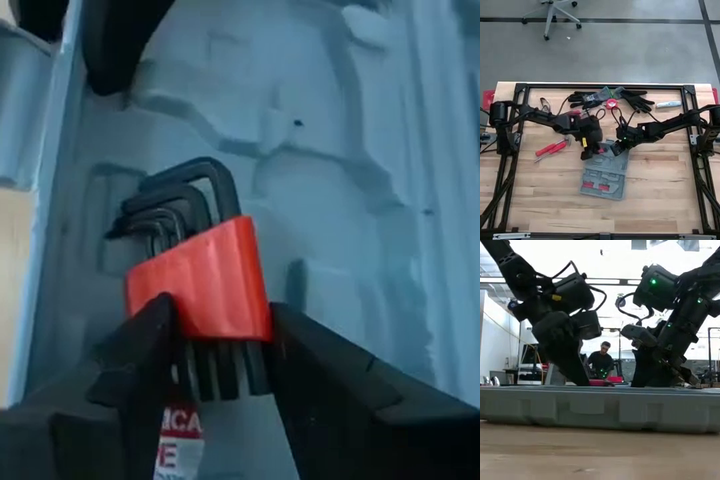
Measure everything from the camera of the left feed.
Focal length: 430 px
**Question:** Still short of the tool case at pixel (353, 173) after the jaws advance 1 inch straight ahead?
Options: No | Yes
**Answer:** Yes

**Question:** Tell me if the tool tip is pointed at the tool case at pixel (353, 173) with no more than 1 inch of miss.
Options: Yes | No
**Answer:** No

